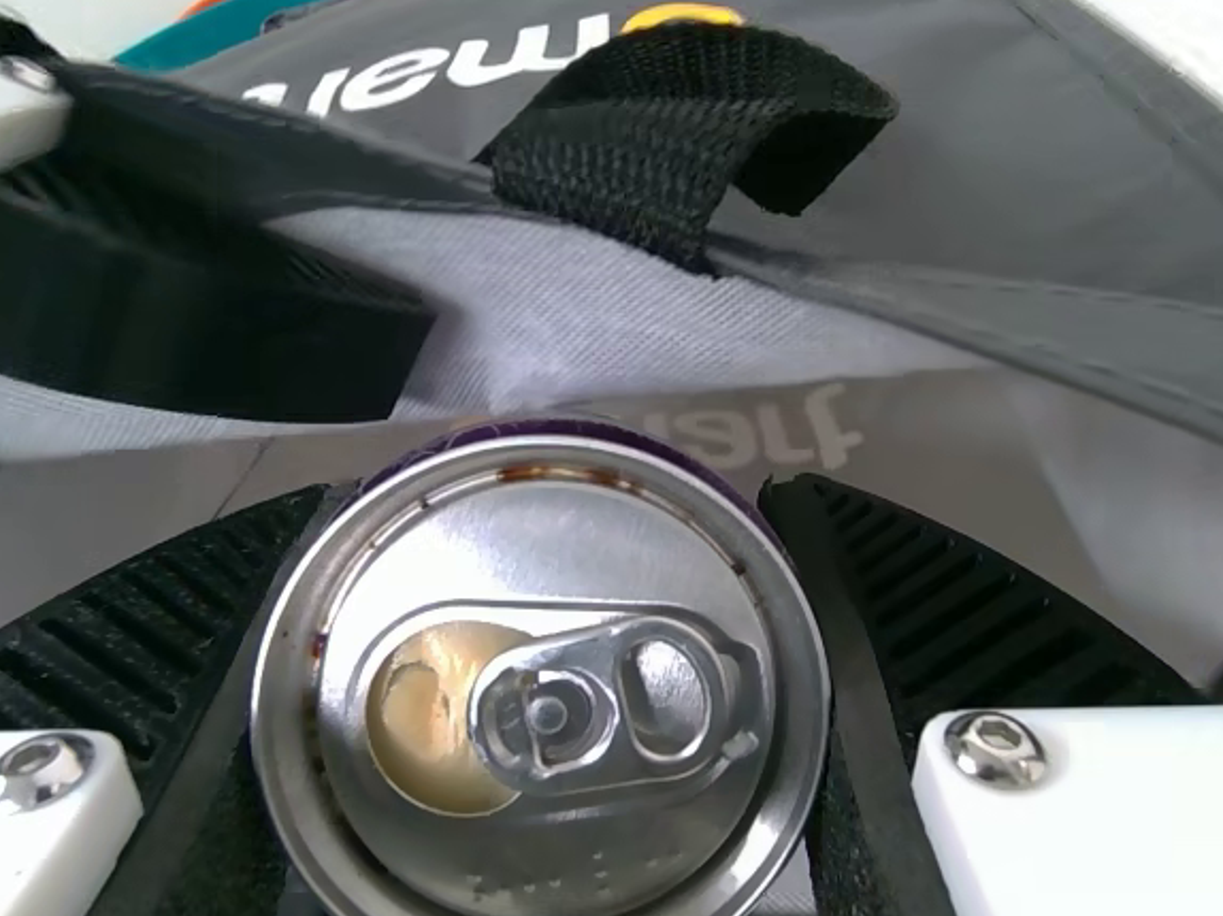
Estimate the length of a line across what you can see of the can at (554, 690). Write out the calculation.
Physical span ≈ 5.5 cm
Edges: (252, 690), (827, 690)
Apparent span = 827 - 252 = 575 px
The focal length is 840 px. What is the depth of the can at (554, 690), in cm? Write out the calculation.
Depth = focal length · physical span / apparent span = 840 · 5.5 / 575 = 8.0 cm
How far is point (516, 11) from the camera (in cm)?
25.8
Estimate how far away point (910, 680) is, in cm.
7.8
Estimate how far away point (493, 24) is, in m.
0.252
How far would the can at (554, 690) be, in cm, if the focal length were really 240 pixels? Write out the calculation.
Depth = focal length · physical span / apparent span = 240 · 5.5 / 575 = 2.3 cm
